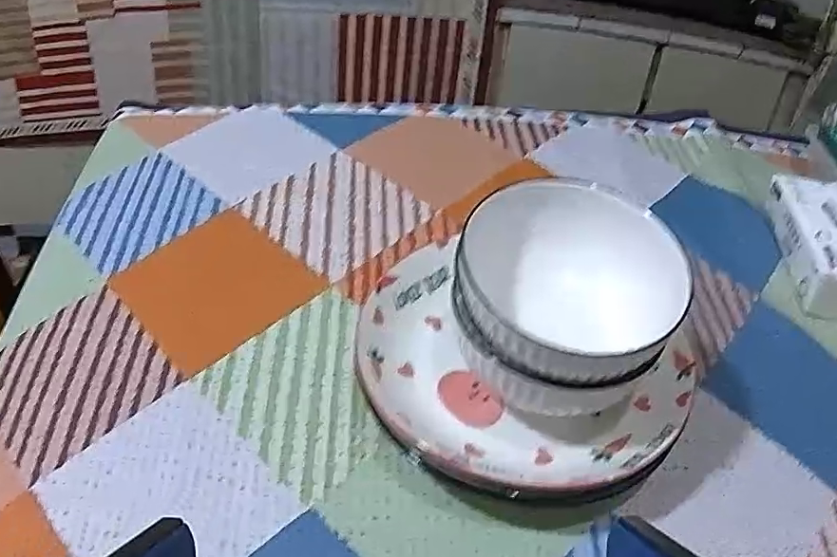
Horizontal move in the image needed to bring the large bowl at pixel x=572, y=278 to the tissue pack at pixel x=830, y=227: right.
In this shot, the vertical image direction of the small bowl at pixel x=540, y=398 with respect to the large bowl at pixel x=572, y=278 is down.
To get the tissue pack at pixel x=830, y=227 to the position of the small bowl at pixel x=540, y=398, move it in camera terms 286 millimeters to the left, 128 millimeters down and 149 millimeters back.
